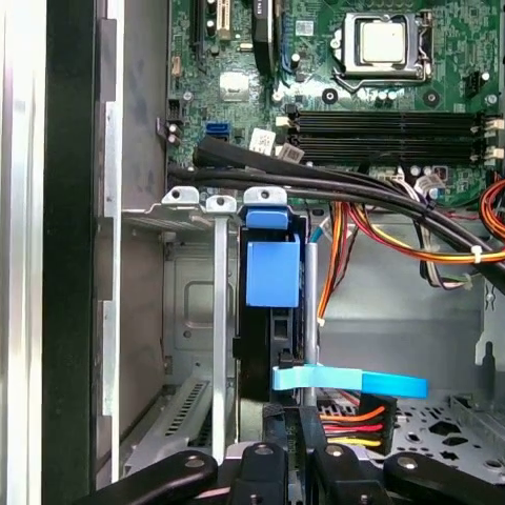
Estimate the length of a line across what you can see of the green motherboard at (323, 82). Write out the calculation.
Physical size: about 24.9 cm
Endpoints: (168, 82), (500, 82)
Size in pixels = 500 - 168 = 332 px
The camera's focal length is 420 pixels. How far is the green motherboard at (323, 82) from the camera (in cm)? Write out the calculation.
Distance from the camera = focal length * physical size / size in pixels = 420 * 24.9 / 332 = 31.5 cm
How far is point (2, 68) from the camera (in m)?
0.332
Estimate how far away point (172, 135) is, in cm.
30.3
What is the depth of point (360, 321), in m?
0.326
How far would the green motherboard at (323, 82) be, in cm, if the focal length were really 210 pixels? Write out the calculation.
Distance from the camera = focal length * physical size / size in pixels = 210 * 24.9 / 332 = 15.8 cm
